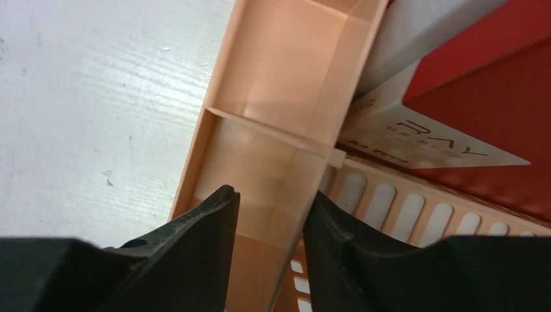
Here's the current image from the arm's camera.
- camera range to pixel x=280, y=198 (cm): 19.3
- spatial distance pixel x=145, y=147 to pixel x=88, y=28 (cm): 8.7
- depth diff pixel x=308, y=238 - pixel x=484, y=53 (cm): 6.1
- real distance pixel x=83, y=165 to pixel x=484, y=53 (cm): 23.0
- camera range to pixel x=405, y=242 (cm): 21.4
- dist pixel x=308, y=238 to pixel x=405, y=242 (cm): 12.2
